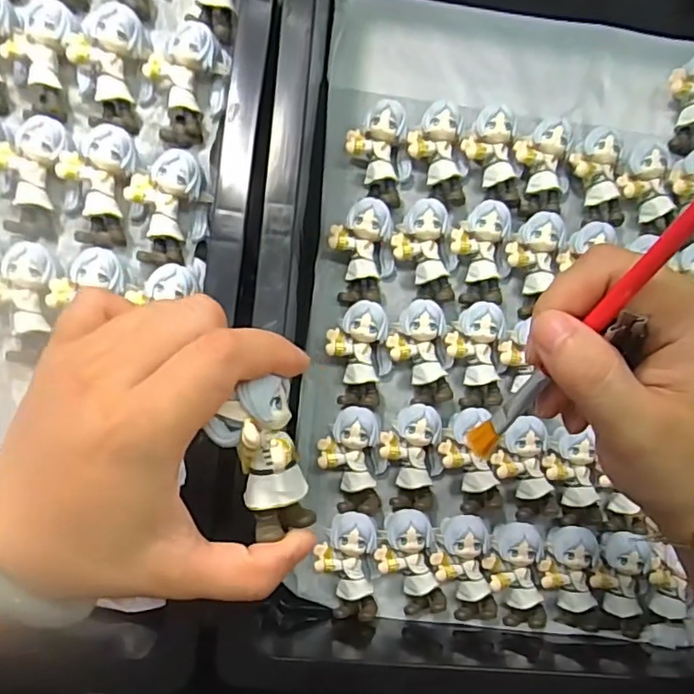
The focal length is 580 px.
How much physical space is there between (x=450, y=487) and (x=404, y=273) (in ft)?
0.465

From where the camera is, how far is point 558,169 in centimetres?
39.9

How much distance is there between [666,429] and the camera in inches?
6.61

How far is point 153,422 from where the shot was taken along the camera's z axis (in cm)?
16.8

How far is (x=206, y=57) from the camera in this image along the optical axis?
360 millimetres

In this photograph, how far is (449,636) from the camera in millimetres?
322

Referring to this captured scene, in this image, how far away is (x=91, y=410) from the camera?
17.1 centimetres

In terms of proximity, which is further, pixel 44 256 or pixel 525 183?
pixel 525 183

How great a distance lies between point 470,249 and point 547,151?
0.267 ft

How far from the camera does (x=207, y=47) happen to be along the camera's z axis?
36.0cm

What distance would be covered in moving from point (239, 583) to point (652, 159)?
359mm

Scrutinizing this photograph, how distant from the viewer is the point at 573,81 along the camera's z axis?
1.378ft

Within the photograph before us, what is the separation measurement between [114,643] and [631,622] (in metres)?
0.310

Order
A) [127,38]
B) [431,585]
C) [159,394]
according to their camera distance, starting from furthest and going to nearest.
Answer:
[127,38] > [431,585] > [159,394]

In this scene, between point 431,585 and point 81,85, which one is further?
point 81,85

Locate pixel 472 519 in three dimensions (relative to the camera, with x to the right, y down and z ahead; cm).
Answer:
(7.6, 10.6, 33.0)

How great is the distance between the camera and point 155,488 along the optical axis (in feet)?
0.569

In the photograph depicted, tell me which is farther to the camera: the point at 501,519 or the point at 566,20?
the point at 566,20

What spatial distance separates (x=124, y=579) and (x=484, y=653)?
0.237 m

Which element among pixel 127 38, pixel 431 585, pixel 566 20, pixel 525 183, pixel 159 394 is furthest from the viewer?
pixel 566 20

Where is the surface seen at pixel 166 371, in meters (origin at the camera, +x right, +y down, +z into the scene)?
(-0.053, 0.009, 0.175)

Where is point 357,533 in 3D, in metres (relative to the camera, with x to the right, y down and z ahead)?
(0.007, 0.110, 0.320)

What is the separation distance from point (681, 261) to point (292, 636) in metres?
0.338
